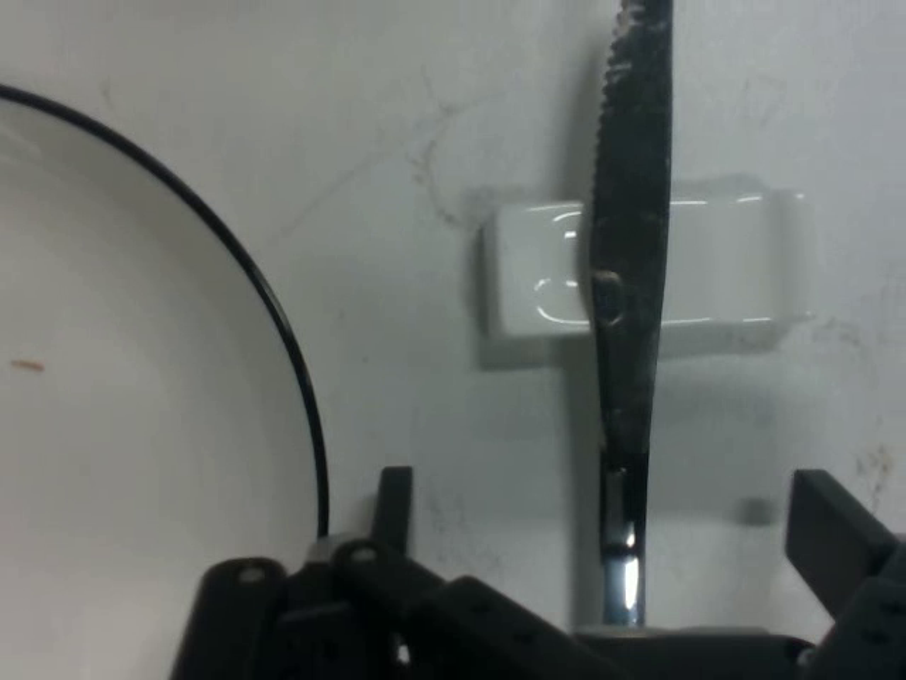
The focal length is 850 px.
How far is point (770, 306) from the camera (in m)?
0.191
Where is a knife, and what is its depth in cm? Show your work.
Pixel: (630, 325)
Edges: (590, 309), (662, 314)
Size in the image = sqrt((662 - 590)**2 + (314 - 309)**2) = 72 px
Actual size ~ 1.6 cm
Distance = focal length * actual size / size in the image = 850 * 1.6 / 72 = 18.9 cm
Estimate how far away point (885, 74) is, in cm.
20.9
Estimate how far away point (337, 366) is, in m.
0.201
